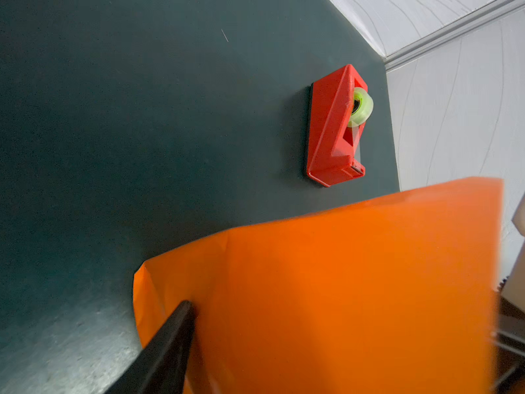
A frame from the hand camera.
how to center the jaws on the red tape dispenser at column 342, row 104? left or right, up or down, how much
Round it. right: 0.13 m, up: 0.05 m
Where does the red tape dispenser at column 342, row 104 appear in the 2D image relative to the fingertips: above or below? above
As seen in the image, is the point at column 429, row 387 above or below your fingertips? below
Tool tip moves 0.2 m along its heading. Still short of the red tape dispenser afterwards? yes
